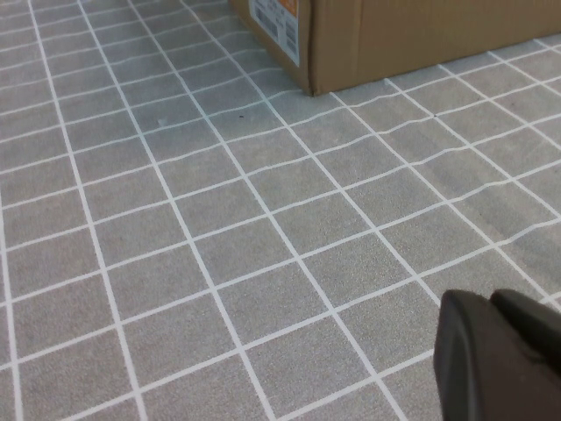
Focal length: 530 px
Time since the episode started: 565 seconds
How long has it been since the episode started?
565 seconds
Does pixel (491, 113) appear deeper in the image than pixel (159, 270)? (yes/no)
yes
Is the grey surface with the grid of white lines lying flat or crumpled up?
Lying flat
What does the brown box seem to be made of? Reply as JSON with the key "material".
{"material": "cardboard"}
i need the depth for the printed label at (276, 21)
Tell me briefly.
41.1 cm or so.
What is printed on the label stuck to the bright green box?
The box is brown, not green.
